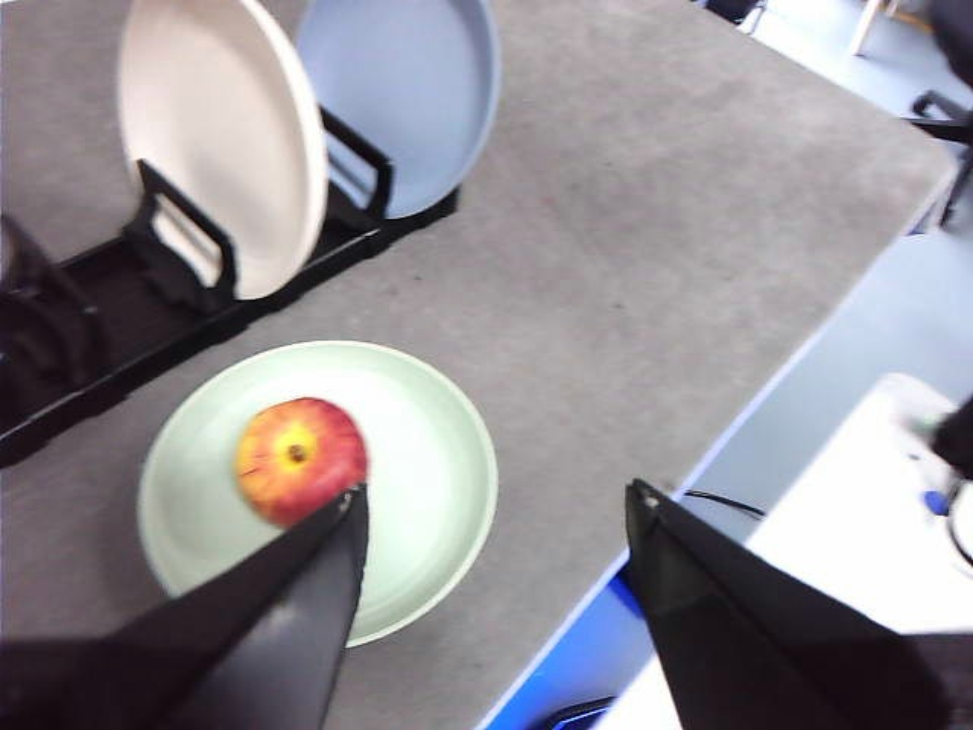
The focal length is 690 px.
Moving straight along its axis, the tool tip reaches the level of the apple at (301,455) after 24.0 cm.
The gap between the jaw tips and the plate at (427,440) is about 32.9 cm.
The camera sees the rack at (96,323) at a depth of 40.0 cm.
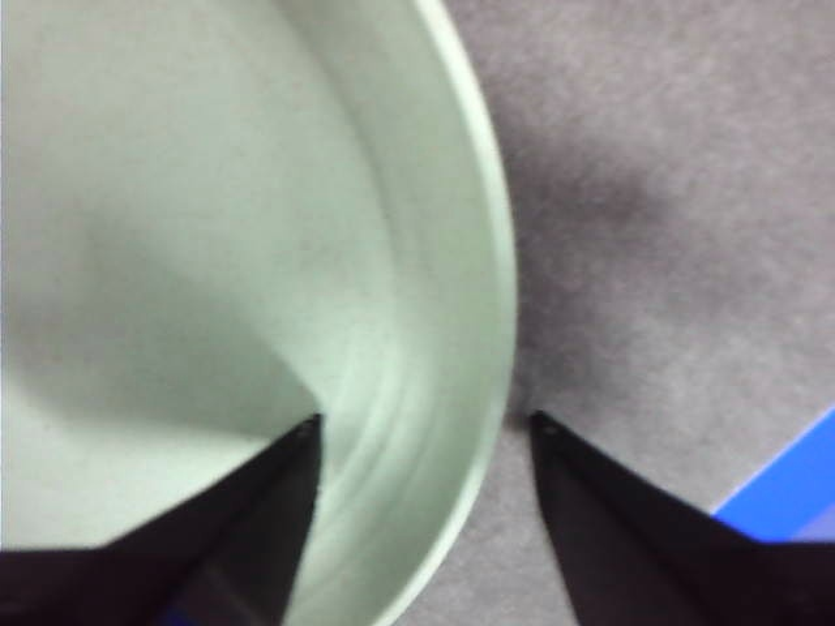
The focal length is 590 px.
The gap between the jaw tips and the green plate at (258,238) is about 5.6 cm.
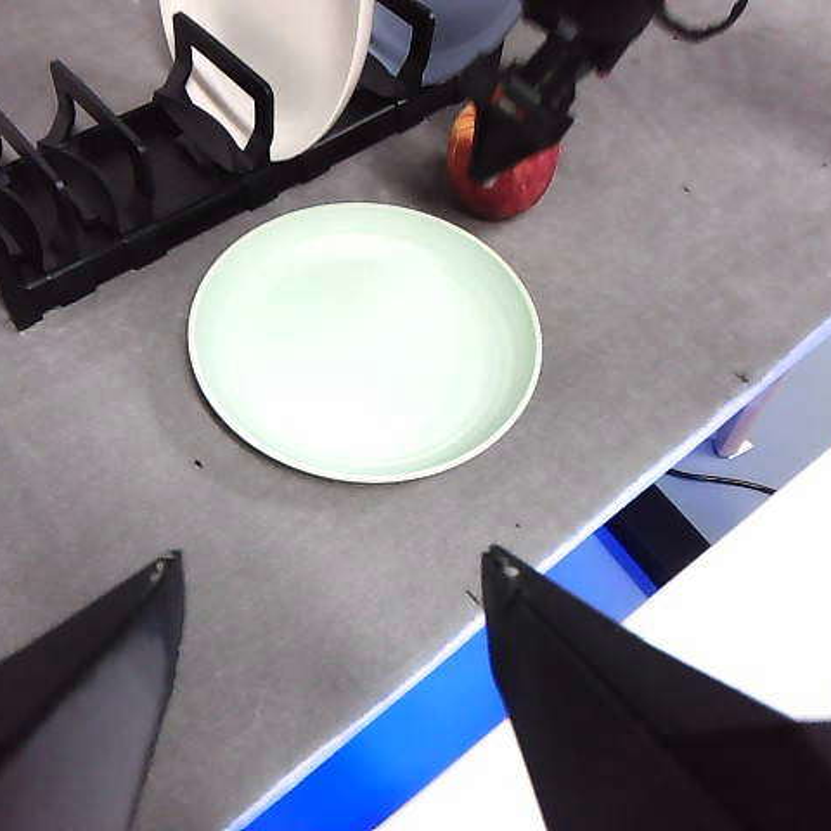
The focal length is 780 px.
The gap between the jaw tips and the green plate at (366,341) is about 34.6 cm.
